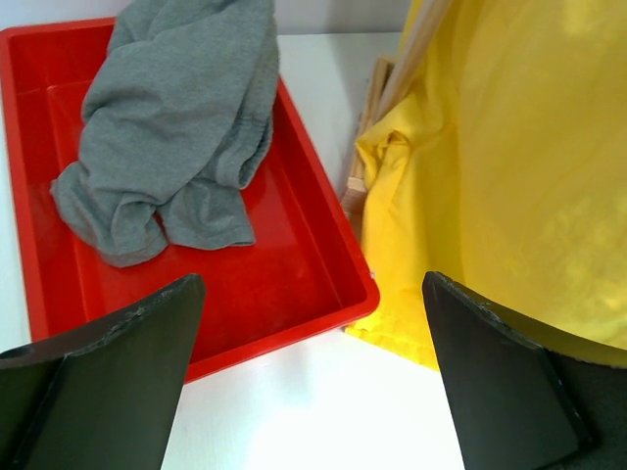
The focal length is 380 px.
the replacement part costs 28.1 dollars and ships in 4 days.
Question: How far away does the spot at pixel (35, 255) sit from the point where this was shot? A rough figure will do.
Answer: 33 centimetres

Question: Is the point seen at (509, 175) more distant from the camera than 10 centimetres? Return a boolean.
Answer: true

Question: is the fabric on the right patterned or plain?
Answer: plain, no pattern

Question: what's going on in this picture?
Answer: a gripper's two dark fingers are over a white surface with a red bin holding crumpled grey fabric, next to some yellow fabric and wooden strips.

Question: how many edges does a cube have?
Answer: a cube has 12 edges.

Question: Depth estimate for the point seen at (175, 126), please. A rough figure will do.
Answer: 41 centimetres

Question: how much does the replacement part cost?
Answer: the replacement part costs 28.1 dollars.

Question: Between the point seen at (175, 126) and the point seen at (509, 175), what's the distance? A rough figure will do.
Answer: 33 centimetres

